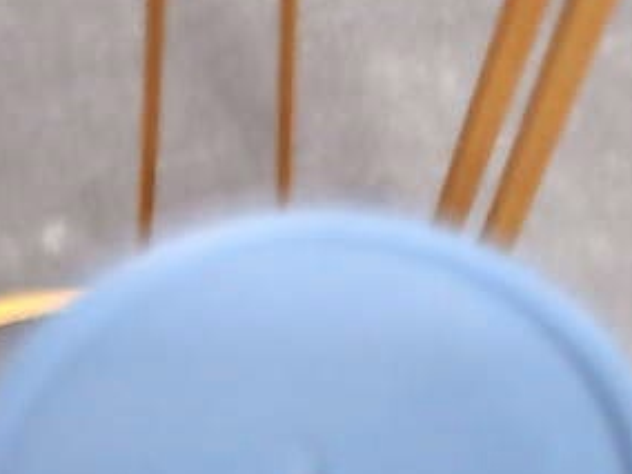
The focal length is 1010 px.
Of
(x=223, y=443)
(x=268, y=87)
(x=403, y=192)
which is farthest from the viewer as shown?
(x=268, y=87)

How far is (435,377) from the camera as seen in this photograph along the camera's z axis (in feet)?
0.289

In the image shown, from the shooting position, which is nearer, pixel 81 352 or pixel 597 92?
pixel 81 352

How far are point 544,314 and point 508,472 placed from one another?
0.052 feet

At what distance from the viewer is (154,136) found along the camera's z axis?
29.5cm

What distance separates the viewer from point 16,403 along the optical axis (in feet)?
0.284

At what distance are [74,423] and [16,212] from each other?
0.203 meters

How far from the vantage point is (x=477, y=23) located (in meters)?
0.341

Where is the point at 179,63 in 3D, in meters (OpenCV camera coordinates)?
(-0.042, -0.053, 0.319)

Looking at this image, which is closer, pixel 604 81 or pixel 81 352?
pixel 81 352

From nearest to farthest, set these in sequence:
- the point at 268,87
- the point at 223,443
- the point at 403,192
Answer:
the point at 223,443 → the point at 403,192 → the point at 268,87

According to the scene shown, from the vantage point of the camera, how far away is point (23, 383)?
0.088 meters

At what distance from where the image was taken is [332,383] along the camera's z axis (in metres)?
0.088

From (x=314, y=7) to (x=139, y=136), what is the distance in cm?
8.0

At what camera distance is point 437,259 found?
0.095 metres

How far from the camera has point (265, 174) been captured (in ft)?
0.964

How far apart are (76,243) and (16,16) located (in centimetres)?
9.3

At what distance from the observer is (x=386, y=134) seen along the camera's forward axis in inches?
12.13

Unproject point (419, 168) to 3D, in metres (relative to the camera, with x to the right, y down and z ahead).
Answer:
(0.031, -0.020, 0.301)

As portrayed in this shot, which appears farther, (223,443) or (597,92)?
(597,92)

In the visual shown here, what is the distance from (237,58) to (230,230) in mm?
232

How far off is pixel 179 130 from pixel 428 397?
0.225 metres

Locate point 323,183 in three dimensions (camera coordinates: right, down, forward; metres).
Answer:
(0.002, -0.015, 0.294)
